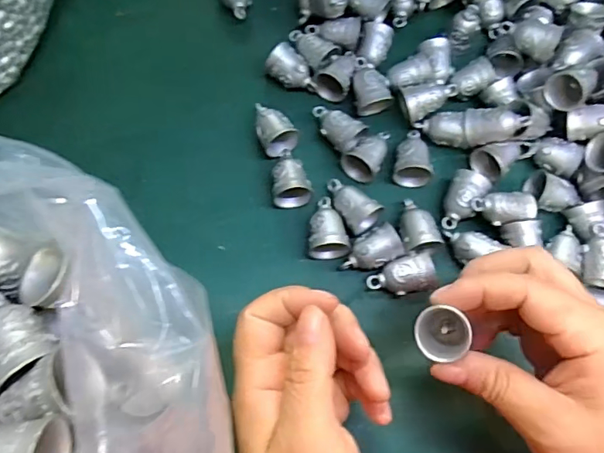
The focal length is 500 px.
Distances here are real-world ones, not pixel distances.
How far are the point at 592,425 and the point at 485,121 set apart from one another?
0.18 metres

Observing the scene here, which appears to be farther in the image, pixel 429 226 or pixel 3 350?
pixel 429 226

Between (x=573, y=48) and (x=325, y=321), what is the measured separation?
0.847 ft

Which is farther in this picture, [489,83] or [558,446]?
[489,83]

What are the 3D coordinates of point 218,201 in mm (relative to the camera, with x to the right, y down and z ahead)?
(-54, -16, 319)

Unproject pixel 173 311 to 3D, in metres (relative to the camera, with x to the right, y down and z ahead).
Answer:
(-0.036, 0.024, 0.139)

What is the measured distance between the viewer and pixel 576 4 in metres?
0.34

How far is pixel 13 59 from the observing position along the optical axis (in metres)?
0.32

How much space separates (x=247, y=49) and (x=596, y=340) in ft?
0.92

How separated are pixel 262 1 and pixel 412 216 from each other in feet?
0.65

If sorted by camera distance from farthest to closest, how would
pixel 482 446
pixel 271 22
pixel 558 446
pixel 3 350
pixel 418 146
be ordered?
pixel 271 22, pixel 418 146, pixel 482 446, pixel 558 446, pixel 3 350

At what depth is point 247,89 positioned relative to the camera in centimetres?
34.9

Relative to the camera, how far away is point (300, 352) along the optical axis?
0.21 m

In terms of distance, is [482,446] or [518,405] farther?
[482,446]

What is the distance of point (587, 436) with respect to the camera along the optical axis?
20.4 centimetres

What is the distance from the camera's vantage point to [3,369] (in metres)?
0.15

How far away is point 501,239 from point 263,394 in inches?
7.40

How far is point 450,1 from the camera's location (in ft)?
1.23

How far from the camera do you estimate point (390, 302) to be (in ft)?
1.00

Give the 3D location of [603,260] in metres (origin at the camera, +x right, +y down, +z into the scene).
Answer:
(0.177, 0.020, 0.296)

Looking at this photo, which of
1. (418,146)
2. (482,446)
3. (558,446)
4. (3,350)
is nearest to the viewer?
(3,350)

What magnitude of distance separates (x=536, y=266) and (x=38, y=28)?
32.9cm

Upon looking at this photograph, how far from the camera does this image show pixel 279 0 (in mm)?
373
